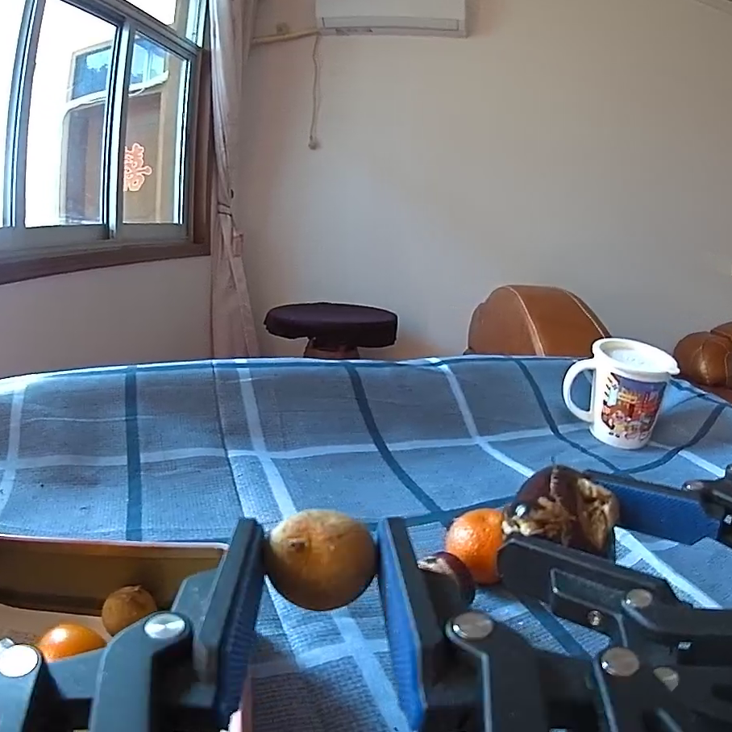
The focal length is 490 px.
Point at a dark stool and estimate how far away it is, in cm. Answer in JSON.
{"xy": [334, 331], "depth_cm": 209.5}
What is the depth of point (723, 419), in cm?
41.6
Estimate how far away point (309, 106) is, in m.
2.278
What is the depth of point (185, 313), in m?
2.212
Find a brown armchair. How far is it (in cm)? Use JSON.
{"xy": [711, 363], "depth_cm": 190.7}
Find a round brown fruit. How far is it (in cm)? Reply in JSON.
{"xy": [322, 556], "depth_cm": 10.8}
